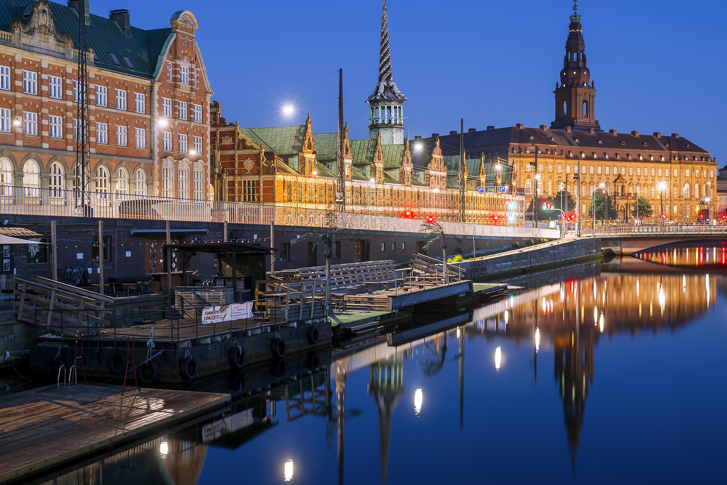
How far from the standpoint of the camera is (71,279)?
35.0m

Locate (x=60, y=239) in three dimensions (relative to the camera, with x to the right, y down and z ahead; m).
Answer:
(-13.81, -0.14, 35.82)

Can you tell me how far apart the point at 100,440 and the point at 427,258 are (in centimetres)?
3679

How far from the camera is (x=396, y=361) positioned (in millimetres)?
32103

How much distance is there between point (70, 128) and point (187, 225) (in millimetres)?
15532

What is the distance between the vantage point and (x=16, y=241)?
2709 cm

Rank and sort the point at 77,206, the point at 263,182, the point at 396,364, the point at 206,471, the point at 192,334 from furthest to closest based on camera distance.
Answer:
1. the point at 263,182
2. the point at 77,206
3. the point at 396,364
4. the point at 192,334
5. the point at 206,471

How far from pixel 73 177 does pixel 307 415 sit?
1337 inches

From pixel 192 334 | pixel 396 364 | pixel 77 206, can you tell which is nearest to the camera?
pixel 192 334

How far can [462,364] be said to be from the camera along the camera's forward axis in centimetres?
3281

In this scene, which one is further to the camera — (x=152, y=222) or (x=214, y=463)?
(x=152, y=222)

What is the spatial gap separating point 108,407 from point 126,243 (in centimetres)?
2008

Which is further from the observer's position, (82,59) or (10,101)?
(10,101)

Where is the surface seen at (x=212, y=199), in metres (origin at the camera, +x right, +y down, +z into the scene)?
(-13.50, -3.83, 70.47)

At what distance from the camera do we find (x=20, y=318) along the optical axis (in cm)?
2650

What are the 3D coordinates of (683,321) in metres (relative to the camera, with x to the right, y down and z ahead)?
(18.50, 4.60, 46.82)

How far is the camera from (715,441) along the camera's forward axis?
2212 centimetres

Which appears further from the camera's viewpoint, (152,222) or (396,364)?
(152,222)

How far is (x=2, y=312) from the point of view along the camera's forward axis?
85.2 ft

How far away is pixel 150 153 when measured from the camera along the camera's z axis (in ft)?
192

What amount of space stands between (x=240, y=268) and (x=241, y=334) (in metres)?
4.72

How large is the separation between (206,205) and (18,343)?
810 inches

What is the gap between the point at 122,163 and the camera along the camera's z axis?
183 ft
